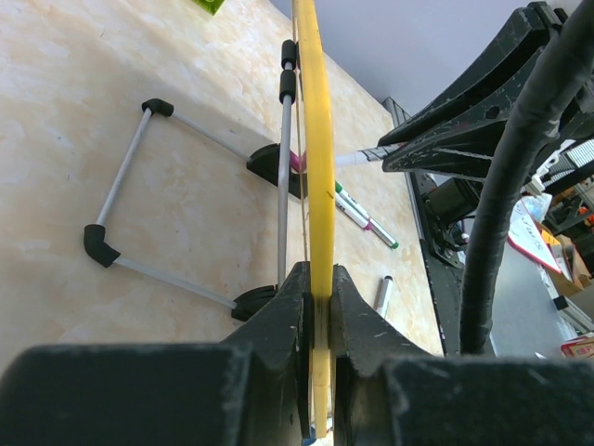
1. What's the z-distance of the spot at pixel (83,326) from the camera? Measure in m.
0.209 m from the camera.
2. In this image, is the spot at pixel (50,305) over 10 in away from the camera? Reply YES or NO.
NO
